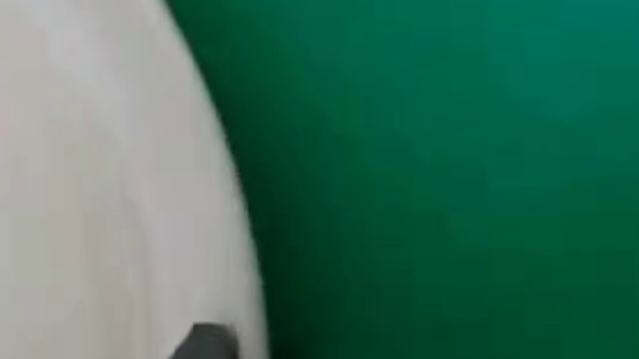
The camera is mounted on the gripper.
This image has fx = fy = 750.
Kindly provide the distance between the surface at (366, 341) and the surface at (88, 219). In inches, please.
Looks like 1.9 inches.
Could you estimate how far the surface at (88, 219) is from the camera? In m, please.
It's about 0.118 metres away.
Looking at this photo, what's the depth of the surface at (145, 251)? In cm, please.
Looks like 11.4 centimetres.
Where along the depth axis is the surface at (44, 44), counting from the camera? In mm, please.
The depth is 119 millimetres.
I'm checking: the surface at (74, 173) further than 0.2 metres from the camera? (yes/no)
No
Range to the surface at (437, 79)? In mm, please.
Maybe 97 millimetres.
